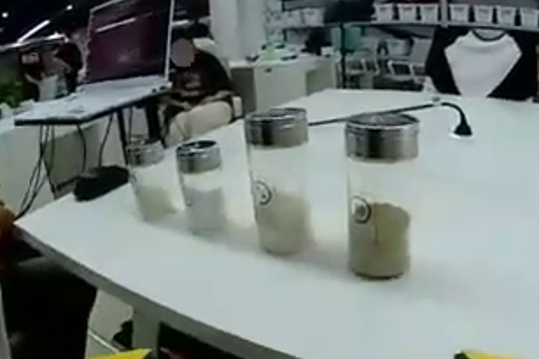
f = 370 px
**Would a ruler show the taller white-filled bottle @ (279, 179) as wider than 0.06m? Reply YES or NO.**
NO

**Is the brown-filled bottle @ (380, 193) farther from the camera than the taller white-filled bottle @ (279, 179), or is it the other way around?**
the taller white-filled bottle

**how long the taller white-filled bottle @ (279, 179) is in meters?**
0.126m

